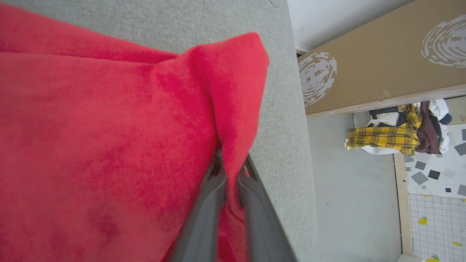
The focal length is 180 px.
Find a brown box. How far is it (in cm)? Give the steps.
Location: (392, 64)
Edge pixels: (379, 17), (393, 105)
Apparent size = √((393 − 379)² + (105 − 17)²) = 89 px
Real size ≈ 25.3 cm
Distance from the camera = focal length × real size ÷ apparent size = 180 × 25.3 ÷ 89 = 51.2 cm
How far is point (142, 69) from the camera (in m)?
0.10
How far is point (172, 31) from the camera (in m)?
0.13
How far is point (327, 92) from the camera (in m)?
0.62
